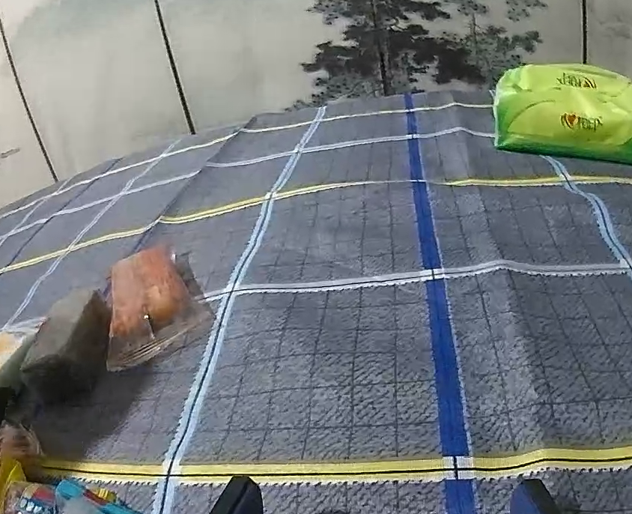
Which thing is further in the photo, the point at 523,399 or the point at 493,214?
the point at 493,214

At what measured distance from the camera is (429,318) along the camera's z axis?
0.638ft

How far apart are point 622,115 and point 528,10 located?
2.649 feet

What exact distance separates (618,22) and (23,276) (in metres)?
1.255

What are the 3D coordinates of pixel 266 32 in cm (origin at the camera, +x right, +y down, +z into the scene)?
(-13.0, -53.2, 99.3)

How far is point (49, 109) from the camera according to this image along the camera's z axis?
114.9 centimetres

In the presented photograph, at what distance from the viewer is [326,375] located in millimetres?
179

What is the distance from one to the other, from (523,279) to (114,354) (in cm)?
20.7

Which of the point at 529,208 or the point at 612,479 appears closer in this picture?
the point at 612,479

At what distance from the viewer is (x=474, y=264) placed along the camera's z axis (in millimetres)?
221

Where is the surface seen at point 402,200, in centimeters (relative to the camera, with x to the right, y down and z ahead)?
(5.5, -3.8, 29.7)

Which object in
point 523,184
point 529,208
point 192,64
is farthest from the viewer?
point 192,64

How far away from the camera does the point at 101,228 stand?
40.7 centimetres

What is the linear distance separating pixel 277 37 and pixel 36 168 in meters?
0.851

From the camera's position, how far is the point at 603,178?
0.915ft

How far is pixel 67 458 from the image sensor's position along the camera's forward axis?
0.569ft

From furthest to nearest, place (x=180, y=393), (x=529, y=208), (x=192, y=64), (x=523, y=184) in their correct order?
(x=192, y=64), (x=523, y=184), (x=529, y=208), (x=180, y=393)

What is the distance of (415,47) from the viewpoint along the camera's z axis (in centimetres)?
96.6

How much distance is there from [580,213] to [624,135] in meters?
0.107

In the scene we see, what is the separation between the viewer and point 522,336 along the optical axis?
0.172 meters

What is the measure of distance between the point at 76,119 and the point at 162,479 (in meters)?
1.291

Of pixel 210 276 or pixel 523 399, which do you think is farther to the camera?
pixel 210 276

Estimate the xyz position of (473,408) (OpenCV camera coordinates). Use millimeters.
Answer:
(55, 52, 149)
